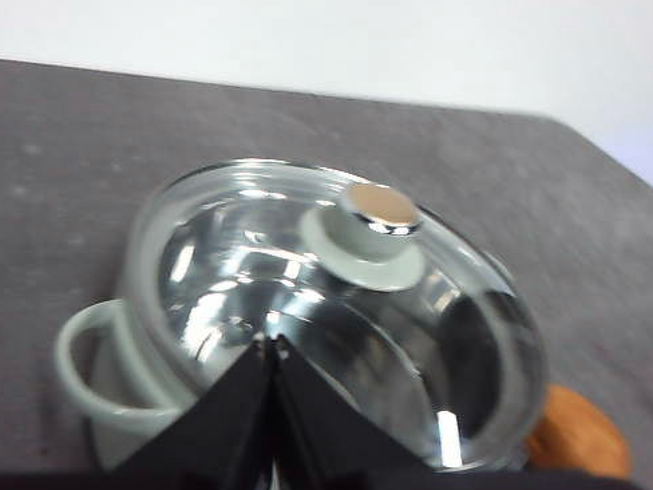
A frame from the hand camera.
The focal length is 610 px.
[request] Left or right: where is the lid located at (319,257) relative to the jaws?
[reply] right
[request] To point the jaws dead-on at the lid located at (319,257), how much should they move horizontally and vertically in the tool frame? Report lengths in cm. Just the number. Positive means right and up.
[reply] [2.4, -4.7]
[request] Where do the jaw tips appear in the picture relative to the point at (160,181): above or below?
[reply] below
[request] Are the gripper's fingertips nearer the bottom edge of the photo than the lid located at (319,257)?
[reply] yes
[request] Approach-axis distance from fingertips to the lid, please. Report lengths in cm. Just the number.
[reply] 16.7
